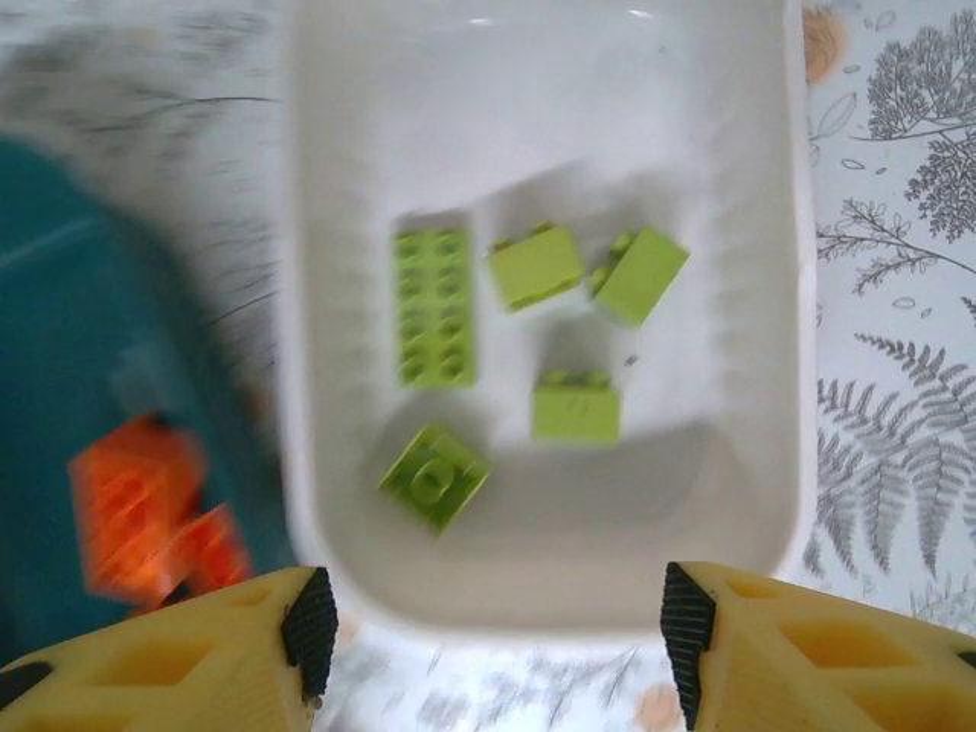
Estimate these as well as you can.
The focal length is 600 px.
If the image were rotated 180 degrees in its own plane, which side of the light green lego at <648, 260> would the light green plastic brick at <438, 473> be on, left or right?
right
Compared with the left side of the image, does the right side show less or more of the light green lego at <648, 260>?
more
If this picture were rotated 90 degrees clockwise, which of the light green plastic brick at <438, 473> or the light green lego at <648, 260> would be further left?
the light green plastic brick
Discarding the one that sits lower in the picture, which of the light green lego at <648, 260> or the light green plastic brick at <438, 473> is kept?
the light green lego
